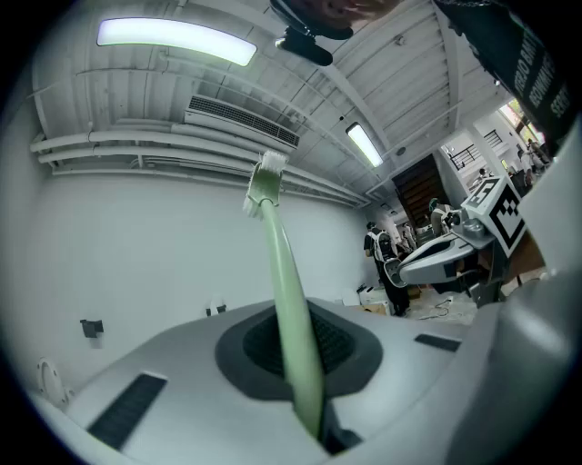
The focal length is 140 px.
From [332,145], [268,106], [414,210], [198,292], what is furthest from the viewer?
[414,210]

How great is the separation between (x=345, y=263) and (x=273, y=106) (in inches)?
116.27

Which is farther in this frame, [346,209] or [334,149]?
[346,209]

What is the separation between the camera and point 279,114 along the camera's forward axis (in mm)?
1413

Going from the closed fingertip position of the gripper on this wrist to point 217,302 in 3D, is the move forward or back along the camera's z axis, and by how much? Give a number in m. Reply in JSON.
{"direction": "forward", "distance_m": 0.980}

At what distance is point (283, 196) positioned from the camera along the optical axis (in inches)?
94.80

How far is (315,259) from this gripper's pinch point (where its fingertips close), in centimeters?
219.8

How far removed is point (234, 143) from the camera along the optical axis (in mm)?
1304

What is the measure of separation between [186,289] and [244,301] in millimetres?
577

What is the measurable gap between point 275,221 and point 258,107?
188.7 cm

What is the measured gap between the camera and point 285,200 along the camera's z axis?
7.840 feet

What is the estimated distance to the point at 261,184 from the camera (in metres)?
0.205

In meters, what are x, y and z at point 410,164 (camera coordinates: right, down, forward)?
(3.159, -1.828, 2.750)

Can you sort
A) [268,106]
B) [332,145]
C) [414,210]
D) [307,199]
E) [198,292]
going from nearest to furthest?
[198,292]
[268,106]
[332,145]
[307,199]
[414,210]

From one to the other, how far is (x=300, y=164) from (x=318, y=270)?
6.432 ft

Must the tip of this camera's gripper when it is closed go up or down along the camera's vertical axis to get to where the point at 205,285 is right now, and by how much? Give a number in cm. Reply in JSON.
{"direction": "down", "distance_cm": 45.3}

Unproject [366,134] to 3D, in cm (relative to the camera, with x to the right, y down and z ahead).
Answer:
(106.1, -139.8, 155.4)

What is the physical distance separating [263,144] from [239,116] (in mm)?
474

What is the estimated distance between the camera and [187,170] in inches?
54.52

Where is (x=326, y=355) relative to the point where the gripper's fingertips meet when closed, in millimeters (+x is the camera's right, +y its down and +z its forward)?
(12, 18, -48)

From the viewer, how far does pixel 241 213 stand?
1722mm

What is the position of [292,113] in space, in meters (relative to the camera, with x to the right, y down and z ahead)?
(0.004, -1.526, 1.407)

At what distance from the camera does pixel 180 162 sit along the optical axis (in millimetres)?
1245

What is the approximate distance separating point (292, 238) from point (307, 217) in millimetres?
698

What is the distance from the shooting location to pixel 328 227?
9.661ft

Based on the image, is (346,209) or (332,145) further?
(346,209)

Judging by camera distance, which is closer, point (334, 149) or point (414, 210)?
point (334, 149)
